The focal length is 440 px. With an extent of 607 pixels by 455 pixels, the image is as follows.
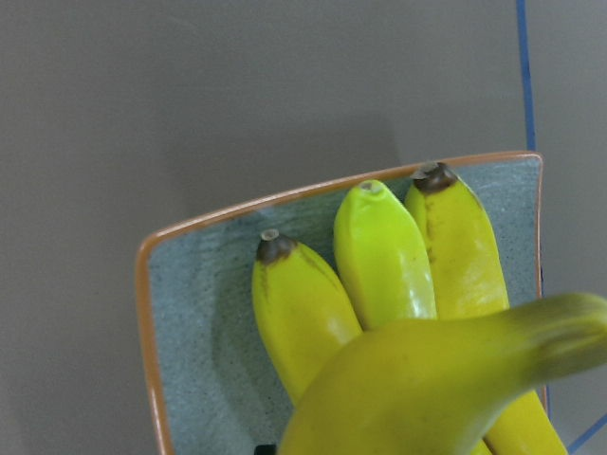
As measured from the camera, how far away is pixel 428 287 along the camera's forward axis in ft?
0.552

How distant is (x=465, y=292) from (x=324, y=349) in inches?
2.84

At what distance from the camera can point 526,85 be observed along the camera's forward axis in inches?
12.70

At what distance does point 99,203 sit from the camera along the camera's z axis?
0.183 m

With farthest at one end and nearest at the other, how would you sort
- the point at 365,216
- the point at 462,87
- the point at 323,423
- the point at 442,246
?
the point at 462,87
the point at 442,246
the point at 365,216
the point at 323,423

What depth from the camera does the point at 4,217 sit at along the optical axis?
167 millimetres

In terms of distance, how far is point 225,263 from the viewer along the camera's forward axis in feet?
0.504

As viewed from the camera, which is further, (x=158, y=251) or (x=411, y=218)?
(x=411, y=218)

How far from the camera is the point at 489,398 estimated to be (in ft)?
0.428

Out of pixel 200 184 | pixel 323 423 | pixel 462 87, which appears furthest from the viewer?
pixel 462 87

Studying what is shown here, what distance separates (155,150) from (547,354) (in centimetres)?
16.8

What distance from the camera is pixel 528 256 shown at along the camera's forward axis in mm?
244

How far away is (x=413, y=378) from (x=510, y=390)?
0.030 m

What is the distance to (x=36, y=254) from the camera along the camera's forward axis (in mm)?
174

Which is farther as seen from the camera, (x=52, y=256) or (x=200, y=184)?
(x=200, y=184)

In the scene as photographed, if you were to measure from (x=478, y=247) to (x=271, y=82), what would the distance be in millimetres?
125

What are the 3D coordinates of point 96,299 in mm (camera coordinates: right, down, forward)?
(-88, 30, 186)

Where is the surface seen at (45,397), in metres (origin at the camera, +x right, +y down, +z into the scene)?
(-0.106, 0.069, 0.179)

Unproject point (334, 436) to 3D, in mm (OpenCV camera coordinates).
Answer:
(9, 60, 127)

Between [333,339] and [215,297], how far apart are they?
0.044 meters

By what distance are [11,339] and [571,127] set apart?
1.315ft

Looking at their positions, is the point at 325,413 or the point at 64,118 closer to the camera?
the point at 325,413

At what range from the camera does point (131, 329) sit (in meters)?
0.194
